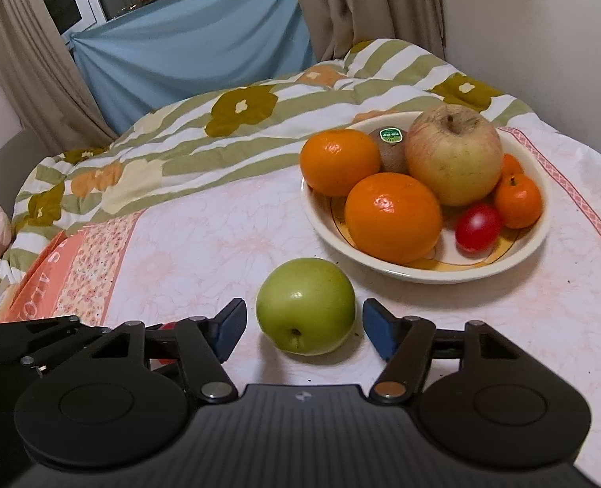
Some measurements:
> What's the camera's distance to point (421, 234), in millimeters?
160 mm.
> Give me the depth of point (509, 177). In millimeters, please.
161 mm.
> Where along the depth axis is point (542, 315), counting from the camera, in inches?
5.4 in.
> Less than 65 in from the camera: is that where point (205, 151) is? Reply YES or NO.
YES.
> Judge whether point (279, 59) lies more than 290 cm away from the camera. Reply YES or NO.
NO.
